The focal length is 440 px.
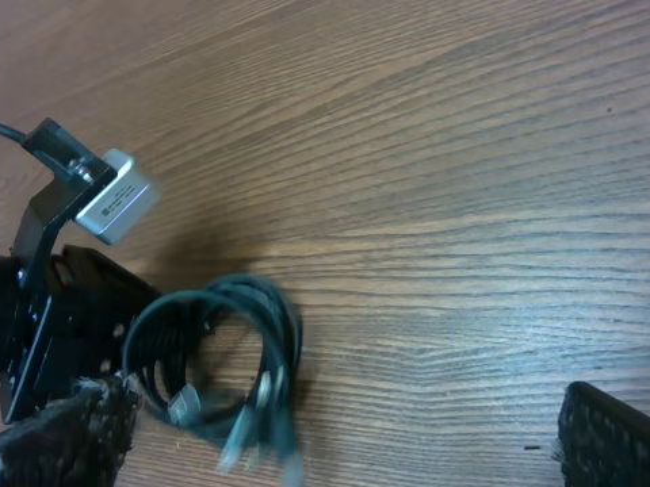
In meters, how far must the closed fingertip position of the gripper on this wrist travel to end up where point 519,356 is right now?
0.149

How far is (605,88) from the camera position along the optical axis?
22.8 centimetres

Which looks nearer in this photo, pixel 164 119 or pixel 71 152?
pixel 71 152

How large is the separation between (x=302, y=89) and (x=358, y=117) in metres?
0.061

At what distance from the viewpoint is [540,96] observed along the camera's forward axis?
24.4cm

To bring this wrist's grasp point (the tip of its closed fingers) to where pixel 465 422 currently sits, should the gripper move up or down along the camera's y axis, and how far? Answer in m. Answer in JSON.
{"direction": "down", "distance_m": 0.055}

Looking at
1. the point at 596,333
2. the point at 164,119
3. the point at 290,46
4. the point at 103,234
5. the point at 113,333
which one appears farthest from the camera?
the point at 164,119

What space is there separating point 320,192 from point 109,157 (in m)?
0.129

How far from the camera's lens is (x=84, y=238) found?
0.417 m

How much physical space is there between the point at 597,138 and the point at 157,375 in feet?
1.019

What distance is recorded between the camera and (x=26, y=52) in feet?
2.013

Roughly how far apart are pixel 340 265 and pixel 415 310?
0.057 m

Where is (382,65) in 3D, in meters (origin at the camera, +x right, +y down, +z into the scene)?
(0.041, -0.126, 0.308)

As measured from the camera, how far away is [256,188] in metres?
0.330

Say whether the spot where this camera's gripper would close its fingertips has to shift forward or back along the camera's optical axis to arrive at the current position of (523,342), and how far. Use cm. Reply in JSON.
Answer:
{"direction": "forward", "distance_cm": 11.7}

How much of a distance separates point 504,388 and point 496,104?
16.2 centimetres

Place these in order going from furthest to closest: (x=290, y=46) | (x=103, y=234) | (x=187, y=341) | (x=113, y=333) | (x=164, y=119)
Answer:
(x=164, y=119) → (x=290, y=46) → (x=187, y=341) → (x=113, y=333) → (x=103, y=234)

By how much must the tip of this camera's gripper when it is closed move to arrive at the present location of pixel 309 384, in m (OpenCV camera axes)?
(-0.015, 0.050, 0.168)

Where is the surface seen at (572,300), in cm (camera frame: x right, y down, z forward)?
(12.1, 2.8, 20.6)

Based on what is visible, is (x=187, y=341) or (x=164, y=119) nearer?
(x=187, y=341)

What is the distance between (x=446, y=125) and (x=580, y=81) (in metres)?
0.077

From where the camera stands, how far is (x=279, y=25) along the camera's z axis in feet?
1.233

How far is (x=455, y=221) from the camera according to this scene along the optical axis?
24.7 centimetres

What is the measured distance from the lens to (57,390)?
21.9cm

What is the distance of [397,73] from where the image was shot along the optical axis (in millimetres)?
299

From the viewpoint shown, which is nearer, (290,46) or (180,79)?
(290,46)

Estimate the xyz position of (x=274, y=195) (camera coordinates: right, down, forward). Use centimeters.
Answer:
(-3.6, -3.5, 32.0)
